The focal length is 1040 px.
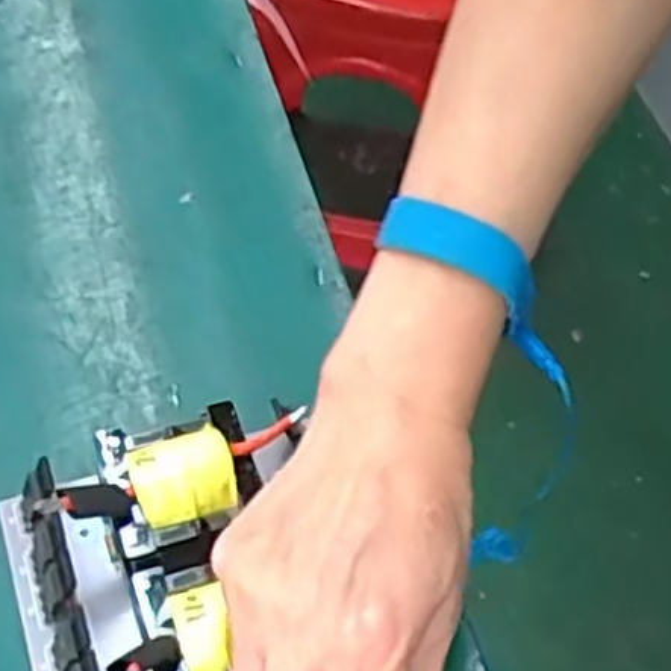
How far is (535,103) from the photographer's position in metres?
0.333

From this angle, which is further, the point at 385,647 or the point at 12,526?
the point at 12,526

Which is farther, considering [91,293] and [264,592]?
[91,293]

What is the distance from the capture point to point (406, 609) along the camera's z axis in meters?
0.296

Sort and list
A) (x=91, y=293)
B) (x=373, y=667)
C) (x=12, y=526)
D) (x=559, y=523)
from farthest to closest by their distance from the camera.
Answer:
1. (x=559, y=523)
2. (x=91, y=293)
3. (x=12, y=526)
4. (x=373, y=667)

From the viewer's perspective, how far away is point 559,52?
0.332m

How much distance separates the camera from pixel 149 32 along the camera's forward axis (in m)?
0.609

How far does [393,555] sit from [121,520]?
0.406 feet

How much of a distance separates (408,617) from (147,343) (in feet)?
0.745

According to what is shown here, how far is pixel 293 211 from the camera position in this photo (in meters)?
0.534

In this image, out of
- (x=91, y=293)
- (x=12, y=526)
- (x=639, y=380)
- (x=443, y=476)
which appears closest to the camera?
(x=443, y=476)

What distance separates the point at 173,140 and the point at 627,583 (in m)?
0.976

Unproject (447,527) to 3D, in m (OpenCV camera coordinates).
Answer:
(0.034, 0.058, 0.314)

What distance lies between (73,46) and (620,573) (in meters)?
1.008

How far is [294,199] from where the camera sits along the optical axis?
537 mm

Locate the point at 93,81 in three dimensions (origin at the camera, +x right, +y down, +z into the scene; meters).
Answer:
(-0.137, -0.144, 0.583)

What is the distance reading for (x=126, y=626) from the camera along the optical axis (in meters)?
0.436

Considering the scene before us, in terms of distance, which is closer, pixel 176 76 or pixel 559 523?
pixel 176 76

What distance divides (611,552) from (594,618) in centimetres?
10.2

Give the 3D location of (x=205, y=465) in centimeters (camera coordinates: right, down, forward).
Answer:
(-4.9, 4.9, 38.8)

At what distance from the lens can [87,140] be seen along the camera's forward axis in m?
0.552

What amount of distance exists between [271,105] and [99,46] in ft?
0.365

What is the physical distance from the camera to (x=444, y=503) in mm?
317
